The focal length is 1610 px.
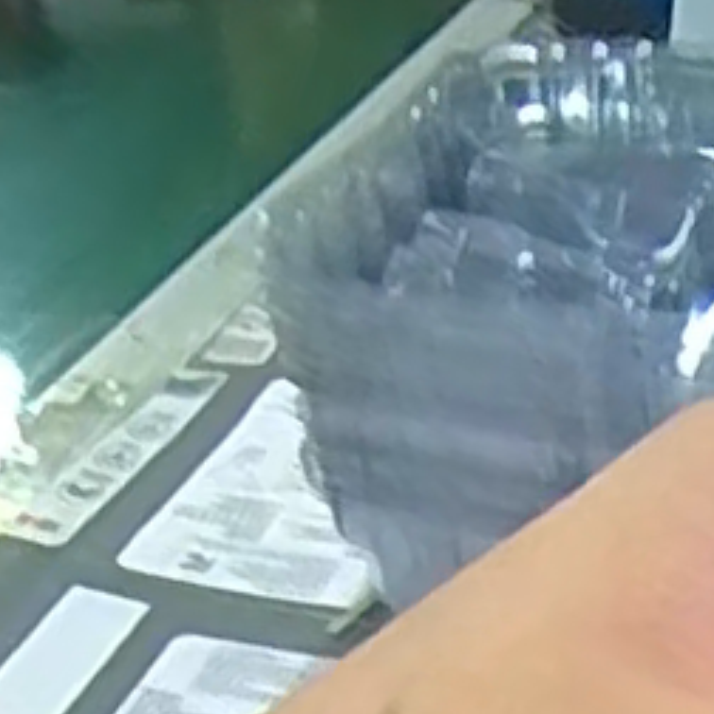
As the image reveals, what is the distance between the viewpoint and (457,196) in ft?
1.678

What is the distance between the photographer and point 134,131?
1.556m

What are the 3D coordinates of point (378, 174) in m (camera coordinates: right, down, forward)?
(0.007, -0.054, 0.480)

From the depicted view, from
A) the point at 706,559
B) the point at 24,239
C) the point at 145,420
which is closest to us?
the point at 706,559

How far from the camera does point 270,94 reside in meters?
1.666

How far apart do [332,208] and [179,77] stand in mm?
1155

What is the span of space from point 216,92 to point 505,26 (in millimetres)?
625

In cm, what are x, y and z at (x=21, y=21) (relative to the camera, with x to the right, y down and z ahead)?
(-29.6, -29.8, 146.6)

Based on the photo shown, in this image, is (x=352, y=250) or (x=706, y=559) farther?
(x=352, y=250)

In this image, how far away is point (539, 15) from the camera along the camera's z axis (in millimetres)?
1013

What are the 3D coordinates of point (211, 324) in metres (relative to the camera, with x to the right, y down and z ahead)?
(-0.062, -0.014, 0.701)

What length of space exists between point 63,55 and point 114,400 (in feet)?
2.948

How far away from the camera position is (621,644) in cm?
12.0

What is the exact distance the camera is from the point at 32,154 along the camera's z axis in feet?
4.749

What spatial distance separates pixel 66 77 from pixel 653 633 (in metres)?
1.397

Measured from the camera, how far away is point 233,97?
5.443 ft

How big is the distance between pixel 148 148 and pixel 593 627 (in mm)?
1481

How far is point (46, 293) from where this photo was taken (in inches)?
57.65

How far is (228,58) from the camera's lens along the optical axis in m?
1.634

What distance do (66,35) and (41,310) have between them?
0.248 m

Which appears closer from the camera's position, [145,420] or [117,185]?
[145,420]

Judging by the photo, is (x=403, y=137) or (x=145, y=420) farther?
(x=145, y=420)

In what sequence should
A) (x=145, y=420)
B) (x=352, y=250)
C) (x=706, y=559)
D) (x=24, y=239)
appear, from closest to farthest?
(x=706, y=559) → (x=352, y=250) → (x=145, y=420) → (x=24, y=239)
